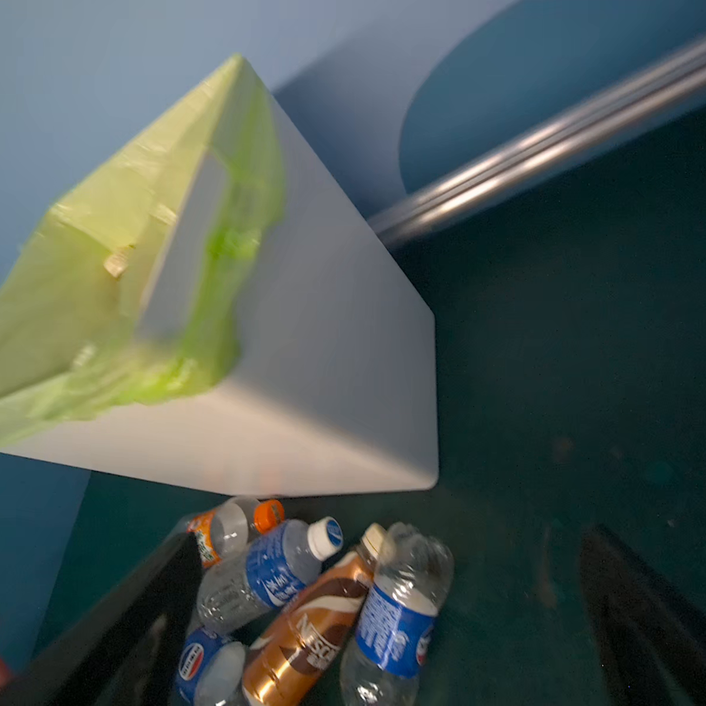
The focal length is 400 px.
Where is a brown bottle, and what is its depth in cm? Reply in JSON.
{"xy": [293, 653], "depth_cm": 33.2}
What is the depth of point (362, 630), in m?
0.310
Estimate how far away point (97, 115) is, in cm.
40.0
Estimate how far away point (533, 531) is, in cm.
32.8
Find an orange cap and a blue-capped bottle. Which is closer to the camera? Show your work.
Orange cap: at (269, 510), depth: about 42.8 cm
Blue-capped bottle: at (387, 650), depth: about 29.4 cm
Comparison: 29.4 < 42.8
Closer: blue-capped bottle
